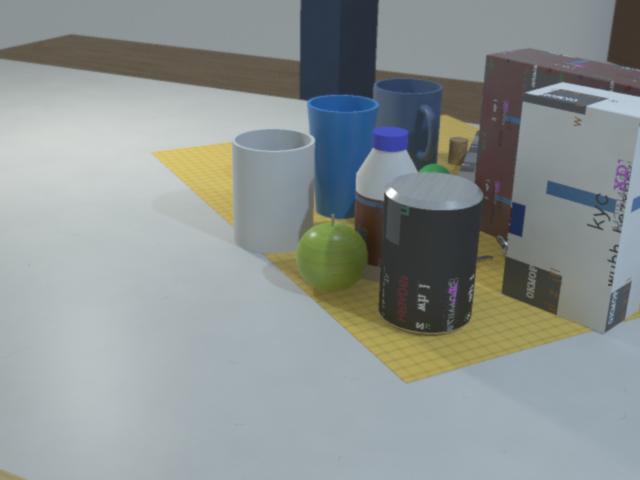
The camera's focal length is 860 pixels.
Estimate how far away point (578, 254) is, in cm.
66.5
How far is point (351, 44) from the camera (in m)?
3.315
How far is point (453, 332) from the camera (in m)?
0.667
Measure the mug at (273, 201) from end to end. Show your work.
Actual size ≈ 12.3 cm
Opposite edges: (273, 128), (273, 252)
Size in the image = 252 − 128 = 124 px
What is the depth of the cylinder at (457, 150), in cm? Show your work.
Actual size ≈ 3.3 cm
Opposite edges: (457, 164), (459, 137)
Size in the image = √((459 − 457)² + (164 − 137)²) = 27 px
Distance = focal length × actual size / size in the image = 860 × 3.3 / 27 = 105.1 cm
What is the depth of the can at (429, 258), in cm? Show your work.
Actual size ≈ 12.5 cm
Opposite edges: (425, 335), (434, 173)
Size in the image = √((434 − 425)² + (335 − 173)²) = 162 px
Distance = focal length × actual size / size in the image = 860 × 12.5 / 162 = 66.4 cm
